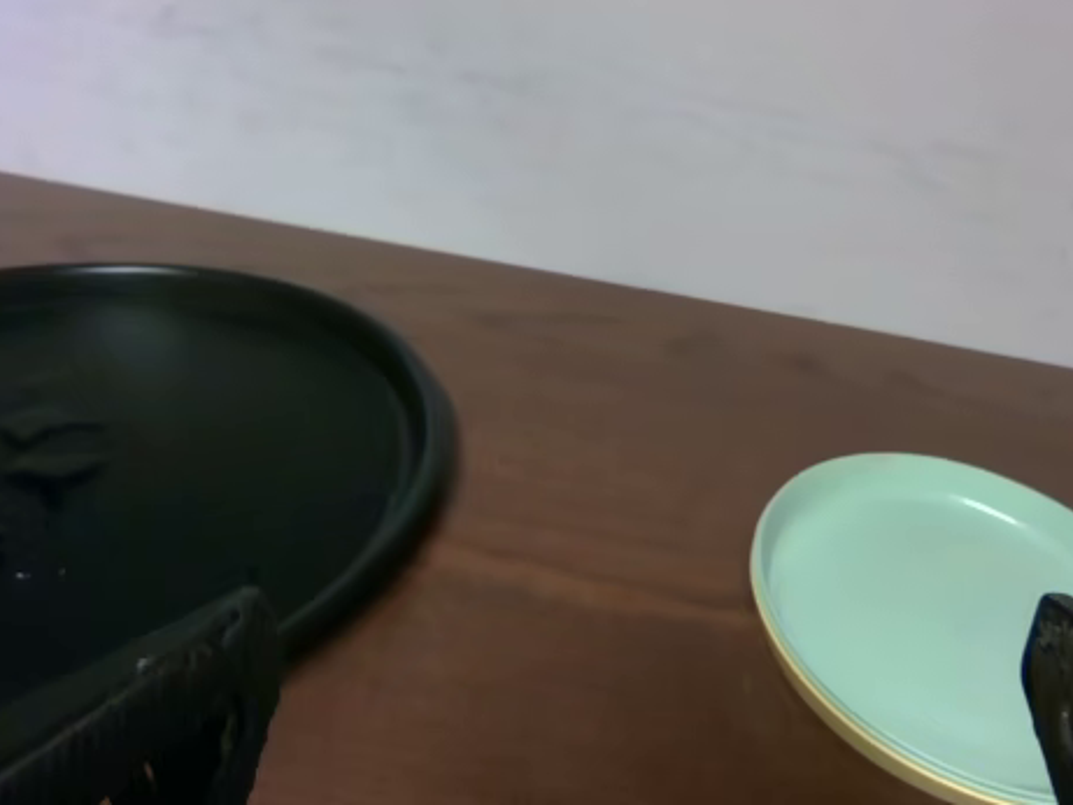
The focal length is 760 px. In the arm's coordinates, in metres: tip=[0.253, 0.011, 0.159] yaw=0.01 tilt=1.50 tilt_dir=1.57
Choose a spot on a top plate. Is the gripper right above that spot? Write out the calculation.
Top plate: at (964, 608)
Spot straight below the gripper: below the image
Gap right in the image ≈ 0.167 m
Gap up in the image ≈ 0.190 m
Image right, in the arm's axes = (cos(yaw), sin(yaw)) = (cos(0.01), sin(0.01)) = (1.000, 0.010)
Image up, in the arm's axes = (-sin(yaw), cos(yaw)) = (-0.010, 1.000)
Move = gap right × image right + gap up × image up = 0.167 × (1.000, 0.010) + 0.190 × (-0.010, 1.000) = (0.165, 0.192) m
Target = tip + move = (0.253, 0.011) + (0.165, 0.192) = (0.418, 0.203) m
Length of the move = √(0.165² + 0.192²) = 0.253 m
Lined up (within 0.02 m)? 0.253 ≥ 0.02, so no
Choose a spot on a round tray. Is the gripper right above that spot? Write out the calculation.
Round tray: at (406, 466)
Spot straight below the gripper: below the image
Gap right in the image ≈ -0.104 m
Gap up in the image ≈ 0.243 m
Image right, in the arm's axes = (cos(yaw), sin(yaw)) = (cos(0.01), sin(0.01)) = (1.000, 0.010)
Image up, in the arm's axes = (-sin(yaw), cos(yaw)) = (-0.010, 1.000)
Move = gap right × image right + gap up × image up = -0.104 × (1.000, 0.010) + 0.243 × (-0.010, 1.000) = (-0.106, 0.242) m
Target = tip + move = (0.253, 0.011) + (-0.106, 0.242) = (0.147, 0.253) m
Length of the move = √((-0.106)² + 0.242²) = 0.264 m
Lined up (within 0.02 m)? 0.264 ≥ 0.02, so no
